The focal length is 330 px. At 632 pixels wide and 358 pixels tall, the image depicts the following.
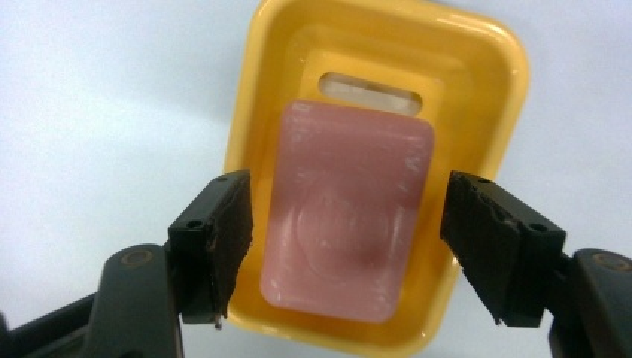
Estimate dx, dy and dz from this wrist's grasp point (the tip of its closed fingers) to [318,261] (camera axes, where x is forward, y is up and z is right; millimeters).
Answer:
(2, -23, -8)

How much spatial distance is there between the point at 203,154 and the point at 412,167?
94mm

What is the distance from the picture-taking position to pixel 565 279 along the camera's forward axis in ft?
0.20

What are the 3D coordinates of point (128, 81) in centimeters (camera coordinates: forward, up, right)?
(14.2, 4.3, -8.3)

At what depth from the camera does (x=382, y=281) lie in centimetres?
11.6

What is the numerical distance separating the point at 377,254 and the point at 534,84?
0.10 m

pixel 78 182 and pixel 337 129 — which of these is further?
pixel 78 182

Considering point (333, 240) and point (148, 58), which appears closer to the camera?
point (333, 240)

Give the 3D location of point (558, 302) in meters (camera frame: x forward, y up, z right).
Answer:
(0.063, -0.024, 0.048)

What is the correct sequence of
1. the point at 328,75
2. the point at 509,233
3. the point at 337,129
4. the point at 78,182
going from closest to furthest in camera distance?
the point at 509,233 < the point at 337,129 < the point at 328,75 < the point at 78,182

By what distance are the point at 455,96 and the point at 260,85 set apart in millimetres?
76

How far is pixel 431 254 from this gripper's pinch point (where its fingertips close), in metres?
0.05

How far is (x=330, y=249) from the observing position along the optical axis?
11.3 centimetres

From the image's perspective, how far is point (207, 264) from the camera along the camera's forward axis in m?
0.07

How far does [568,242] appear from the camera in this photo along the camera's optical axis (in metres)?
0.15

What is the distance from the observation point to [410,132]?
0.10m

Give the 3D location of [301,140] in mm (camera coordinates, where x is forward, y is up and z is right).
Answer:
(106, 12, -4)

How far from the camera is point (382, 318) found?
12.1 cm

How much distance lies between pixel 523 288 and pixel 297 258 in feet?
0.23

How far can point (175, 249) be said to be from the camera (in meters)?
0.07

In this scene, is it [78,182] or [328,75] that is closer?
[328,75]

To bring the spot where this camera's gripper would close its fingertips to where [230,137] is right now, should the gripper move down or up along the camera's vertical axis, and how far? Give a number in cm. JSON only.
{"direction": "up", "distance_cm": 2.1}

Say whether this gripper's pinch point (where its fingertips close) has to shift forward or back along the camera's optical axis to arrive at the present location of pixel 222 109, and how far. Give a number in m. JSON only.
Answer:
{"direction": "forward", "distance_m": 0.032}

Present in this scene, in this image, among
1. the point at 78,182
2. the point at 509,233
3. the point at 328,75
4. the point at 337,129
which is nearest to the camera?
the point at 509,233

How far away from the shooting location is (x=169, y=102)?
14.4 centimetres

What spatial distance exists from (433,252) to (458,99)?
6.1cm

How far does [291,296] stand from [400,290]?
0.04 meters
